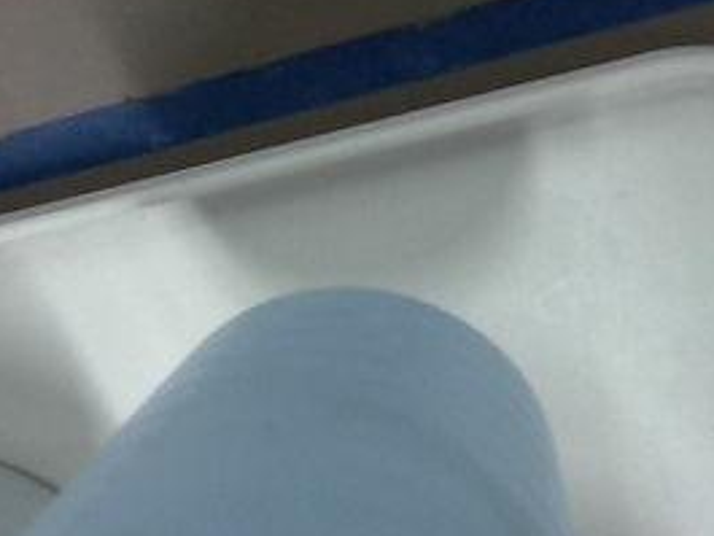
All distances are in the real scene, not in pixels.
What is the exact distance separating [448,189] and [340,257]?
0.024 metres

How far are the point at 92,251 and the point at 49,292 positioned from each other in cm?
1.2

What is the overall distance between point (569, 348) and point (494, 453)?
0.076 m

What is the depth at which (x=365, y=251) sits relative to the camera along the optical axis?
22.1 cm

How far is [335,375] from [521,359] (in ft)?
0.262

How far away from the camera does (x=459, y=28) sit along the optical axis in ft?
0.660

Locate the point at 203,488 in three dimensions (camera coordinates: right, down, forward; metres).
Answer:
(-0.015, 0.022, 0.131)

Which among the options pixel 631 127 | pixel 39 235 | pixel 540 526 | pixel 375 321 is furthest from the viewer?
pixel 39 235

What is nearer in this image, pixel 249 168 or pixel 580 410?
pixel 249 168

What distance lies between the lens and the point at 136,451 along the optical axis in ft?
0.475

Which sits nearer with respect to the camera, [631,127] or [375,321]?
[375,321]

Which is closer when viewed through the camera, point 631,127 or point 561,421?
point 631,127

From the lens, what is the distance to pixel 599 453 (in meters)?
0.239

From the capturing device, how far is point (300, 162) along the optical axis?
8.36 inches

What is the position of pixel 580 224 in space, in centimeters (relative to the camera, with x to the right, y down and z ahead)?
(3.9, -0.7, 21.4)

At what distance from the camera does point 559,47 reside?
7.92 inches

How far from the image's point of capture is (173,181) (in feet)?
0.704

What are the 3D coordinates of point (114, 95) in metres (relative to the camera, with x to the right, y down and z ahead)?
(-0.041, -0.029, 0.214)

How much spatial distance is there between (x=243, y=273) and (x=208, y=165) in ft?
0.074

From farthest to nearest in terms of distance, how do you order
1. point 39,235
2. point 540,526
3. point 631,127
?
point 39,235 > point 631,127 > point 540,526

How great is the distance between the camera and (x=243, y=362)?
16.4 centimetres

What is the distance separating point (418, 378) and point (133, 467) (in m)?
0.040

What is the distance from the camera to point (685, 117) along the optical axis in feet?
0.663
